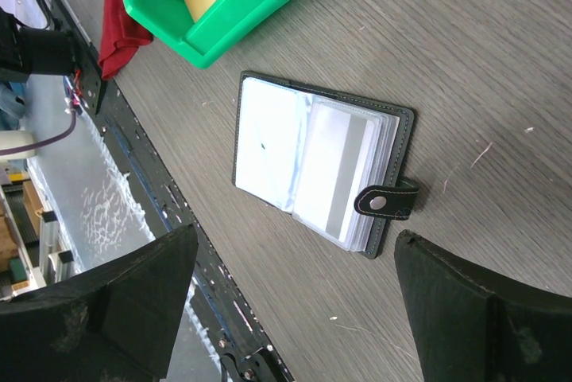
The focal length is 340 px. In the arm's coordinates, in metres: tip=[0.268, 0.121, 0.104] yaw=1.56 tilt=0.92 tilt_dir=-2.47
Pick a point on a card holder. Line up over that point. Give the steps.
Card holder: pixel (385, 200)
Spot straight below the gripper: (358, 211)
Error right in the image ≈ 0.012 m
Error up in the image ≈ 0.006 m
Image right, in the arm's axes = (cos(yaw), sin(yaw)) = (cos(1.56), sin(1.56)) = (0.011, 1.000)
Image up, in the arm's axes = (-sin(yaw), cos(yaw)) = (-1.000, 0.011)
Move = error right × image right + error up × image up = 0.012 × (0.011, 1.000) + 0.006 × (-1.000, 0.011) = (-0.006, 0.012) m
Goal = tip + move = (0.268, 0.121) + (-0.006, 0.012) = (0.262, 0.133) m
Length of the move = √((-0.006)² + 0.012²) = 0.013 m
Lined up to begin with (within 0.02 m)? 0.013 < 0.02, so yes
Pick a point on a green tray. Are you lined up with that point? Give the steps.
Green tray: pixel (200, 40)
Spot straight below the gripper: (358, 211)
Error right in the image ≈ -0.137 m
Error up in the image ≈ 0.108 m
Image right, in the arm's axes = (cos(yaw), sin(yaw)) = (cos(1.56), sin(1.56)) = (0.011, 1.000)
Image up, in the arm's axes = (-sin(yaw), cos(yaw)) = (-1.000, 0.011)
Move = error right × image right + error up × image up = -0.137 × (0.011, 1.000) + 0.108 × (-1.000, 0.011) = (-0.110, -0.136) m
Goal = tip + move = (0.268, 0.121) + (-0.110, -0.136) = (0.158, -0.015) m
Length of the move = √((-0.110)² + (-0.136)²) = 0.175 m
Lined up (within 0.02 m)? 0.175 ≥ 0.02, so no
